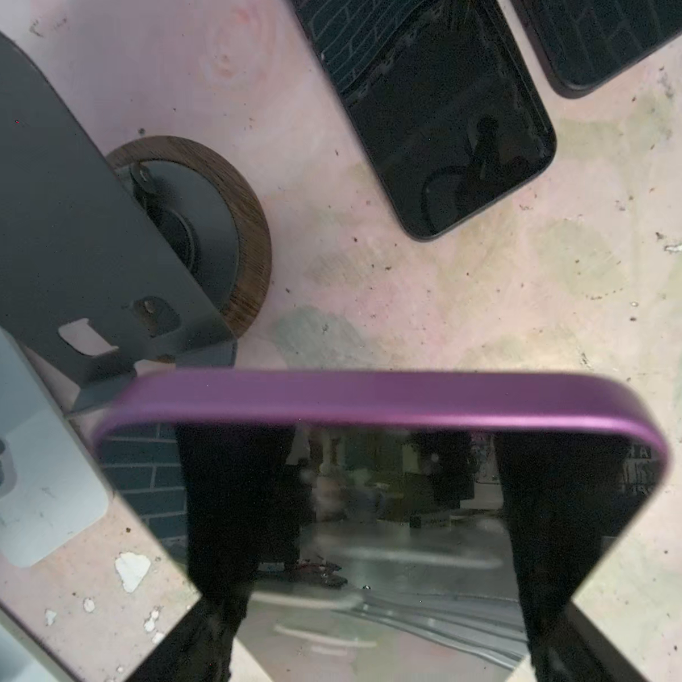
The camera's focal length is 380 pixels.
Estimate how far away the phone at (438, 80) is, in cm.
14.8
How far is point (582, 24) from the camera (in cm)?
15.1
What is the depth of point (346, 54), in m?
0.156
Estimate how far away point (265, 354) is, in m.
0.177
